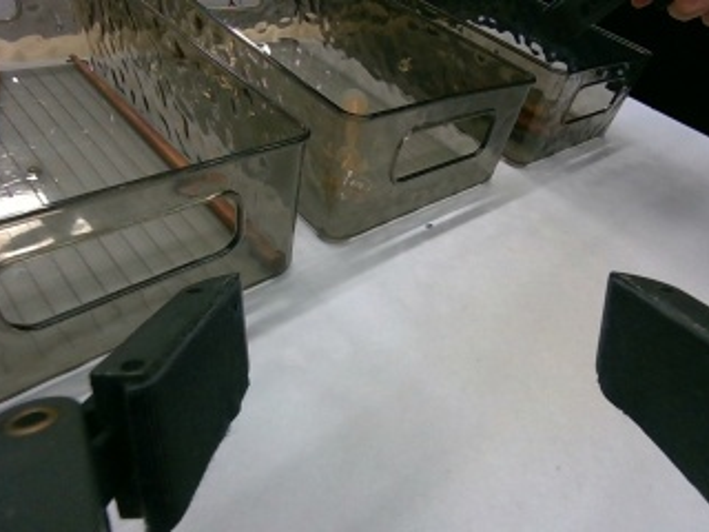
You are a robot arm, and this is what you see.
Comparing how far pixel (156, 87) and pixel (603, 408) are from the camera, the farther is pixel (156, 87).
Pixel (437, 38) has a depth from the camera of 33.9 centimeters.
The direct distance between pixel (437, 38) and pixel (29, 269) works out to 28.6 centimeters.
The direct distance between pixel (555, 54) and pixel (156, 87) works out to 36.6 centimeters.
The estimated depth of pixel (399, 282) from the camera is 25.2 centimeters.
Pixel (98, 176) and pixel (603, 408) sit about 28.4 centimeters from each other.
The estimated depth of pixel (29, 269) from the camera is 21.5 centimeters.
